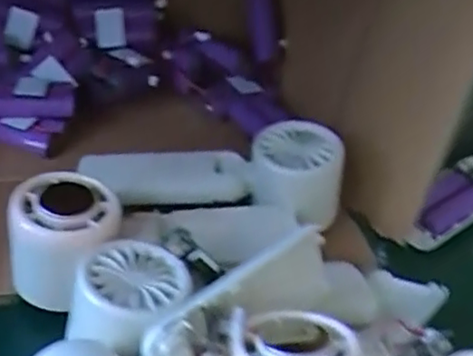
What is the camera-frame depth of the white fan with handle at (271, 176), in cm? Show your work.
Opposite edges: (80, 158), (339, 188)
Actual size across the view ≈ 16.3 cm
Size in pixels = √((339 - 80)² + (188 - 158)²) = 261 px
Focal length ≈ 640 px
Depth = focal length × actual size / size in pixels = 640 × 16.3 / 261 = 40.0 cm
